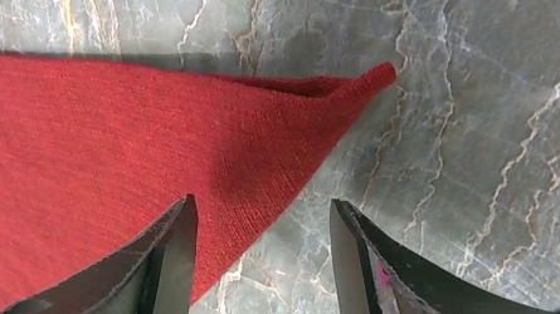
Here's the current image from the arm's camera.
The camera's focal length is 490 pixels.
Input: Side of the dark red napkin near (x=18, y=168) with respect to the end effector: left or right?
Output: That's left.
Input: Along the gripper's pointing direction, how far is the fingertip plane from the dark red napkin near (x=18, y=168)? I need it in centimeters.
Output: Around 8.8 cm forward.
